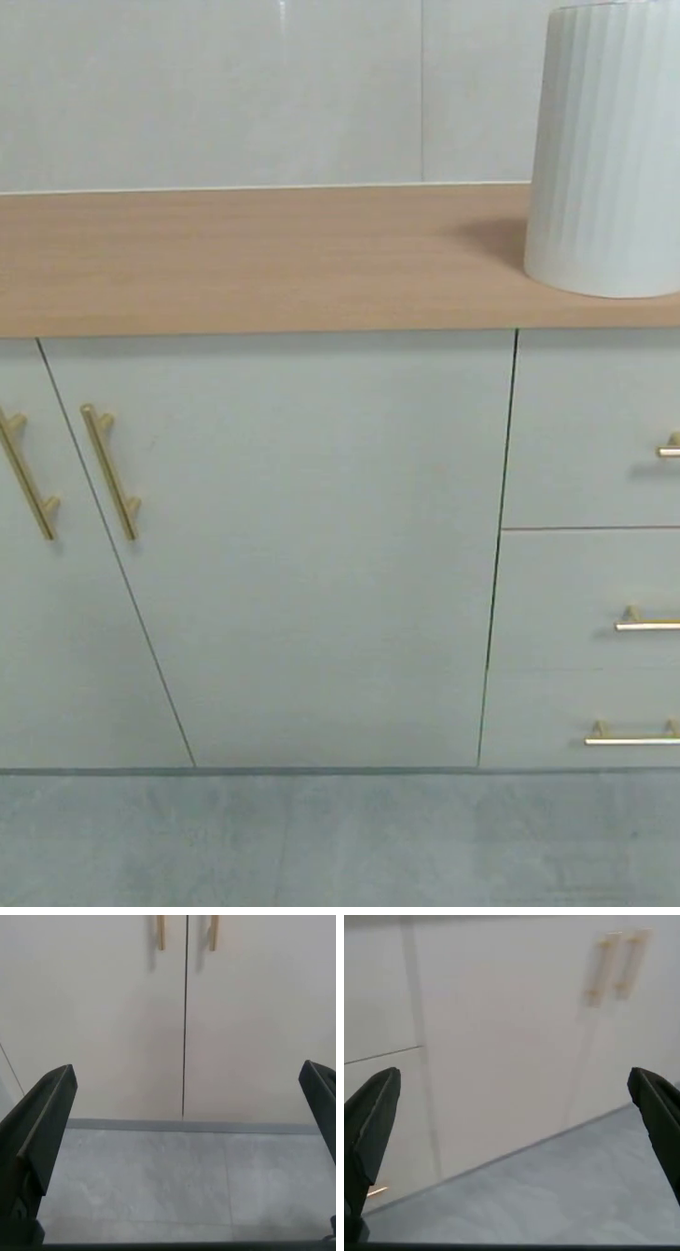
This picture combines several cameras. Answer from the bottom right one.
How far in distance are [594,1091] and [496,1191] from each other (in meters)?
0.43

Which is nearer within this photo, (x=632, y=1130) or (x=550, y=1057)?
(x=550, y=1057)

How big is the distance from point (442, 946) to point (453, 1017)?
0.12m

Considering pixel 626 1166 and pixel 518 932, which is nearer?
pixel 518 932

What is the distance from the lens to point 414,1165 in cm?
70.7

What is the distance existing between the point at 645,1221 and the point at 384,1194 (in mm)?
746

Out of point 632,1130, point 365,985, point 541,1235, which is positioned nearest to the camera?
point 365,985

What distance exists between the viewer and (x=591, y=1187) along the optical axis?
975mm

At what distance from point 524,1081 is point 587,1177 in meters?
0.46

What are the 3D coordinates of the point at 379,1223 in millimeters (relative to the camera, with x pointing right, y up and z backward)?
(-373, -394, -824)

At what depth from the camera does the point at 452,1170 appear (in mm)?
803

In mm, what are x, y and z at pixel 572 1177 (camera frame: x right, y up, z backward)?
(192, -306, -990)

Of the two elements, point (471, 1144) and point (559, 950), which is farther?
point (471, 1144)

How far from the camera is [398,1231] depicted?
0.81m

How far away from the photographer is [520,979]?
1.748 ft

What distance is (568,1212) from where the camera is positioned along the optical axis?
908 mm

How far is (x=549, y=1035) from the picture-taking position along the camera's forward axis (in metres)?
0.67

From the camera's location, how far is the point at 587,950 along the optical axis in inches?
22.56

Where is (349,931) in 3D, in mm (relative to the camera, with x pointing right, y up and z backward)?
(-199, 185, -356)

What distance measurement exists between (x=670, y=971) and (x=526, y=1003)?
0.41m

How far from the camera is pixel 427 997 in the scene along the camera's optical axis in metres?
0.47

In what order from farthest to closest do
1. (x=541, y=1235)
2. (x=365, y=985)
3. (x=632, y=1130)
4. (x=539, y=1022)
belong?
1. (x=632, y=1130)
2. (x=541, y=1235)
3. (x=539, y=1022)
4. (x=365, y=985)

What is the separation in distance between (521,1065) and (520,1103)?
13.1 cm
